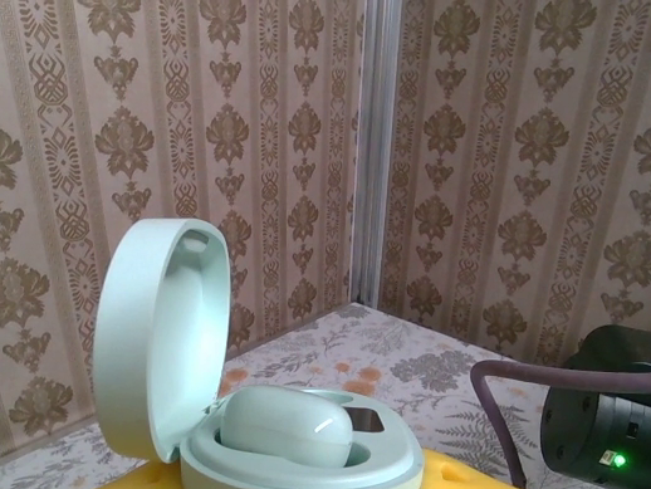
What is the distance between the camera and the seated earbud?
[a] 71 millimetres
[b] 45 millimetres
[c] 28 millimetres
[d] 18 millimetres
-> a
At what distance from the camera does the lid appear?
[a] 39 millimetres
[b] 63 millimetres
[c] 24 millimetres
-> b
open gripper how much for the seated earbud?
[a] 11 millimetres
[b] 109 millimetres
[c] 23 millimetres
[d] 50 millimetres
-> a
